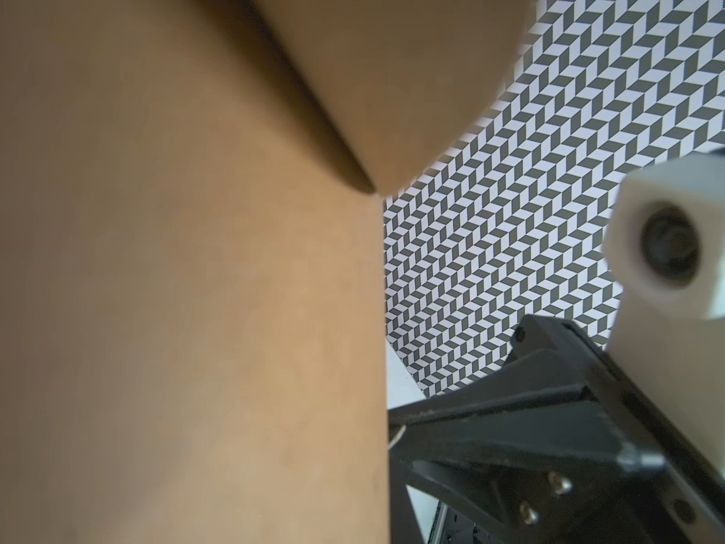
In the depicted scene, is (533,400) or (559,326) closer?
(533,400)

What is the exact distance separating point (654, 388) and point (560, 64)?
0.641 meters

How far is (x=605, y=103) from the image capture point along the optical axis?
538 mm

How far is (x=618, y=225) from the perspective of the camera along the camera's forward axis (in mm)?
94

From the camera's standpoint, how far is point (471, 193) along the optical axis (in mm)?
660

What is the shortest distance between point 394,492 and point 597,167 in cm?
67.4

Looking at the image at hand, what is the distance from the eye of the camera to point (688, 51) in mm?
484

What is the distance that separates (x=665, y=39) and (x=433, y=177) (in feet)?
1.282

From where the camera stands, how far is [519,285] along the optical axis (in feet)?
2.125

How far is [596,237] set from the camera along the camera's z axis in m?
0.574

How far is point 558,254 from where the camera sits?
1.989 ft

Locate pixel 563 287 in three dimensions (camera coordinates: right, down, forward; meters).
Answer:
(0.397, 0.029, 0.611)

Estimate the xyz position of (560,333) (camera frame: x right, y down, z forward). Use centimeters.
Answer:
(8.8, 2.6, 13.7)

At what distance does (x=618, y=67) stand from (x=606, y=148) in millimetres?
118

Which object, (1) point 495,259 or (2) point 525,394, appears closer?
(2) point 525,394

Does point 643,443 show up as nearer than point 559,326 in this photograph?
Yes

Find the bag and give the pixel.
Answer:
(138,307)

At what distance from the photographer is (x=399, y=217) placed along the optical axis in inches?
29.07
